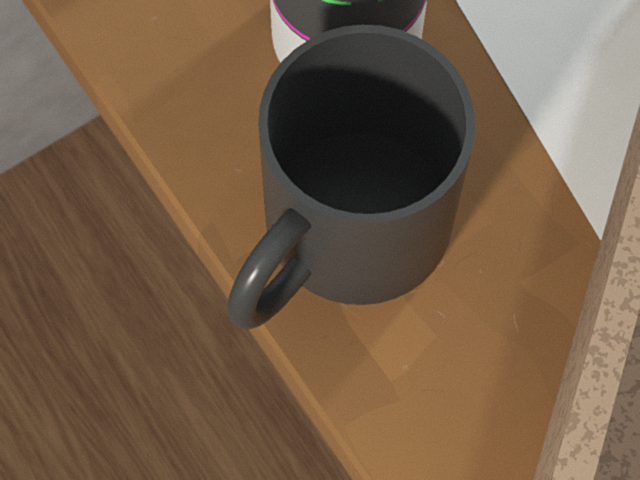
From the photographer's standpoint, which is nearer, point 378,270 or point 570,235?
point 378,270

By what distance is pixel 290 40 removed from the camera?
0.589 meters

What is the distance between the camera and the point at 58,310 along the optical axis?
1528 millimetres

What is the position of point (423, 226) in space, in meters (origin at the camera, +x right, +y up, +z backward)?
(0.035, 0.005, -0.523)

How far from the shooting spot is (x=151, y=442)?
1483mm

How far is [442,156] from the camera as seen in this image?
577mm

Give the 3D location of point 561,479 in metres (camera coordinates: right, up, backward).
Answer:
(0.075, -0.075, -0.486)

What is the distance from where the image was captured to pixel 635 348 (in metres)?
0.576

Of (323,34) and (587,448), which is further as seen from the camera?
(323,34)

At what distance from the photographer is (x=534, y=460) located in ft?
1.854

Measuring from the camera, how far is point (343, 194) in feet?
1.956

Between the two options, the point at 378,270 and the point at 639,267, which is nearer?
the point at 639,267

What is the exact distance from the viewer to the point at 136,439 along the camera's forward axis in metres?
1.484

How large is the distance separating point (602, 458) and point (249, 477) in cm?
93.7

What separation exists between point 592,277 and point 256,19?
0.557ft

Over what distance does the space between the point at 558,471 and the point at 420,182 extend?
15.0cm

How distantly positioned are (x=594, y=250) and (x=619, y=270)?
8.3cm
